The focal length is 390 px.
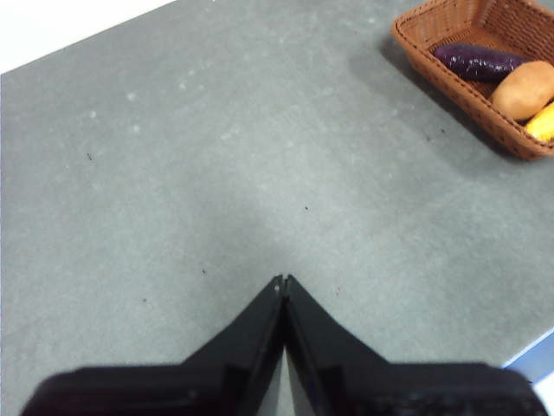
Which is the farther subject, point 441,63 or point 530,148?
point 441,63

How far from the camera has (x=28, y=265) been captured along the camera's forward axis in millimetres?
491

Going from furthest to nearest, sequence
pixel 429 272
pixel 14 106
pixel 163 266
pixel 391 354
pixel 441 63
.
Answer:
pixel 14 106 > pixel 441 63 > pixel 163 266 > pixel 429 272 > pixel 391 354

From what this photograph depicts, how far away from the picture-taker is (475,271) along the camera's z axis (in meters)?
0.43

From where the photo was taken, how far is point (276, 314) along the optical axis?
10.7cm

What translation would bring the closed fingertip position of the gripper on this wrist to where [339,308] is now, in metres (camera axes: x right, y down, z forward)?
(0.060, 0.080, 0.290)

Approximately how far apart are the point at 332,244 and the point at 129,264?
0.25 m

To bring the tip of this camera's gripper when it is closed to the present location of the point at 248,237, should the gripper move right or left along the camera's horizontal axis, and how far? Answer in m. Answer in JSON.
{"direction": "left", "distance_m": 0.042}

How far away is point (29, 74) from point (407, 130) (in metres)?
0.63

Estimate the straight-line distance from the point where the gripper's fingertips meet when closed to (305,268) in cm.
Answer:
32.0

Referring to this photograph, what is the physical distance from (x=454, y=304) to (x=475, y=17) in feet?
1.48

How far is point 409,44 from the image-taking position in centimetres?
53.2

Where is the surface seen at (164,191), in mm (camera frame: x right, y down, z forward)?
(-158, -23, 525)

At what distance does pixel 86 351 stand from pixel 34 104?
0.43 m

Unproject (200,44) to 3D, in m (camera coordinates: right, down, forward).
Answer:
(-0.141, -0.278, 0.669)

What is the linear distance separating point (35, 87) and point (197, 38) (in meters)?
0.28

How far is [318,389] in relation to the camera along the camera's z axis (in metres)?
0.07

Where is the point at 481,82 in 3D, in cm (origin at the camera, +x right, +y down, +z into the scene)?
(27.1, -17.2, 54.0)

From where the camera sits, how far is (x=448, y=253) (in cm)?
44.0

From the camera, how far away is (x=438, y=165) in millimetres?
496

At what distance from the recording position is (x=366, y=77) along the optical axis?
1.920 feet

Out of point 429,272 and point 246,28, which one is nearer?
point 429,272

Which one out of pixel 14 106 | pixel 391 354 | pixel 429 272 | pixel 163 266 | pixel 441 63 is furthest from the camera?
pixel 14 106

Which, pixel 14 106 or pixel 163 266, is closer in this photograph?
pixel 163 266

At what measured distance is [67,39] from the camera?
69.9 cm

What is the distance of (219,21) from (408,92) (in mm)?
359

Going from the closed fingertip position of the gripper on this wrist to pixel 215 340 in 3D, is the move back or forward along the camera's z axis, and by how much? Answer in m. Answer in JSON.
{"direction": "back", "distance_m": 0.044}
